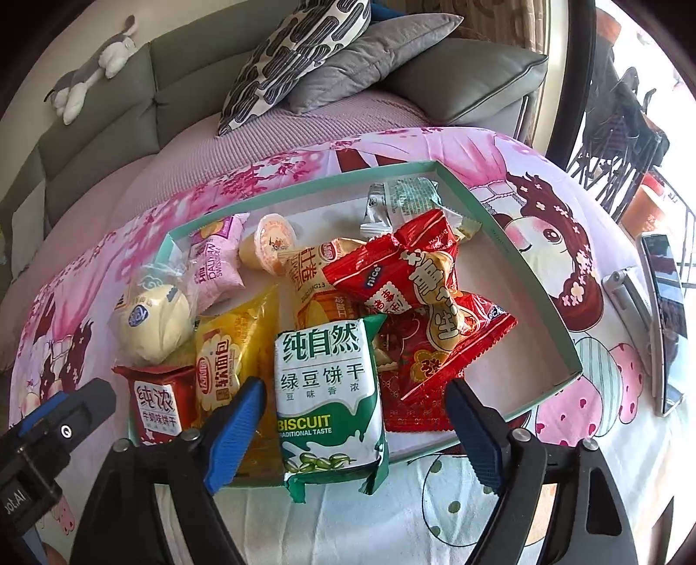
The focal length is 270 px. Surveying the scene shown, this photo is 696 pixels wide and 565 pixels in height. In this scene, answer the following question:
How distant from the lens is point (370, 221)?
0.17 metres

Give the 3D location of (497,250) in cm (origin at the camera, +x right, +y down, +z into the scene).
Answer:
(11.2, -4.4, 18.3)

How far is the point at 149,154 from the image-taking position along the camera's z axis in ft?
2.11

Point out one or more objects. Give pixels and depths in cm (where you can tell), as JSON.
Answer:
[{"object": "grey cushion", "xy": [370, 57]}, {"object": "green-and-white biscuit pack", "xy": [329, 404], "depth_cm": 9.7}, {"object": "stand", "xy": [629, 307]}, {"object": "bagged bun", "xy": [152, 321], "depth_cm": 11.2}, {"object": "shallow teal-rimmed box", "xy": [537, 283], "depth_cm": 14.7}, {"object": "jelly cup", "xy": [273, 243], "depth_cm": 18.7}]

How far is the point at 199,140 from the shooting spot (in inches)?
16.63

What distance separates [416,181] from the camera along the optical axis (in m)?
0.19

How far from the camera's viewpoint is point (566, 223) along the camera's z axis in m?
0.20

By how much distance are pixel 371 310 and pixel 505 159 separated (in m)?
0.32

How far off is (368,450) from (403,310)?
63 mm

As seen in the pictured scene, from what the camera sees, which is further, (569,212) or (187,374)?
(569,212)

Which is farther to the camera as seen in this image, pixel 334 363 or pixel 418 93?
pixel 418 93

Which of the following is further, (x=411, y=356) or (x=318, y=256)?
(x=318, y=256)

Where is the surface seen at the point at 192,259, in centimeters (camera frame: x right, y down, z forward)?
(-12.4, -3.6, 17.7)

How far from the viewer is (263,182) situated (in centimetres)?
28.6

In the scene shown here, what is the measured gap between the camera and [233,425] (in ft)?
0.26

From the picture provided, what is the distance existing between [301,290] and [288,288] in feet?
0.13

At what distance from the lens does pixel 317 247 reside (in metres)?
0.16

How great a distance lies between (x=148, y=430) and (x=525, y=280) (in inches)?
10.33
